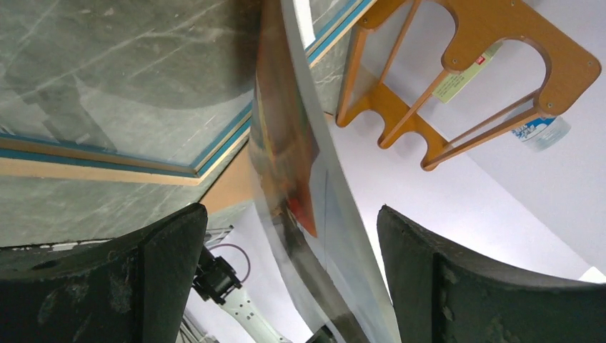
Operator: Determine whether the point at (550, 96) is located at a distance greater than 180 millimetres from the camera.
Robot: Yes
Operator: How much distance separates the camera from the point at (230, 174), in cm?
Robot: The camera is 57.2 centimetres from the point at (230, 174).
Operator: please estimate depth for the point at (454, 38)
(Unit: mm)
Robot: It's 439 millimetres away.
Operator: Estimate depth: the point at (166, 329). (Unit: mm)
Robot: Roughly 107 millimetres from the viewpoint.
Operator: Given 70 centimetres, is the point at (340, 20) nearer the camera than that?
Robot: Yes
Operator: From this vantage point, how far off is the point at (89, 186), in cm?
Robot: 29.6 centimetres from the camera.
